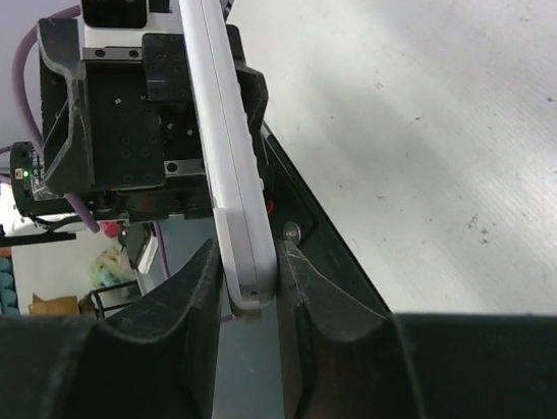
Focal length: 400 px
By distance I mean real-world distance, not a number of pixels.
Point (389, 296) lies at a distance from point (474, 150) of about 154 millimeters.
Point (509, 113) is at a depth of 291 millimeters.
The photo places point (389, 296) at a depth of 386 millimeters.
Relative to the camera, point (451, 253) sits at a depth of 335 millimeters.
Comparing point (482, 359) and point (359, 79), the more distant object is point (359, 79).
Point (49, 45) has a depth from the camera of 196 millimeters.
